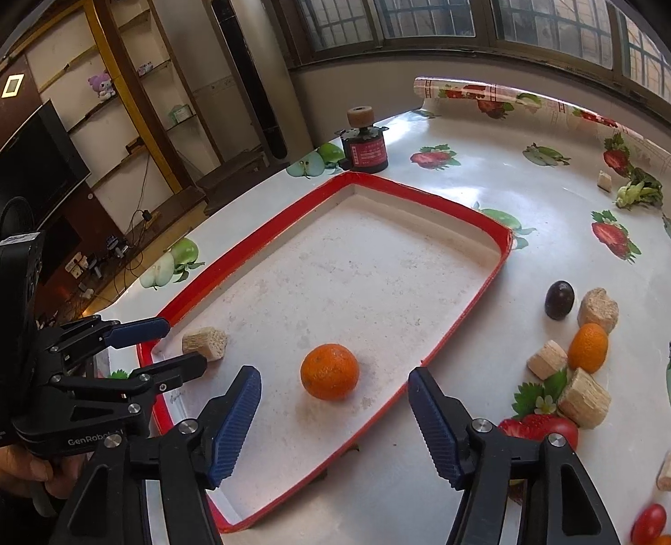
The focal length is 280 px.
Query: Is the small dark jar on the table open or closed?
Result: Closed
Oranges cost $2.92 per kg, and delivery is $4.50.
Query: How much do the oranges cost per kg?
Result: $2.92
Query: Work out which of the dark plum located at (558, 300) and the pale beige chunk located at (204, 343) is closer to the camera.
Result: dark plum
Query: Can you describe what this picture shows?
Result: Black grippers reach over a table with a fruit-print cover, where a red-rimmed white tray holds an orange fruit and a beige chunk, with more small items and a dark jar around it.
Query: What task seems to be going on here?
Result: Moving small food-like items with grippers
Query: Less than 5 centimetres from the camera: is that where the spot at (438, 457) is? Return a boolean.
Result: false
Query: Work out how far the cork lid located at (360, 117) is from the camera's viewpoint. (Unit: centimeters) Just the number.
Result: 31.6
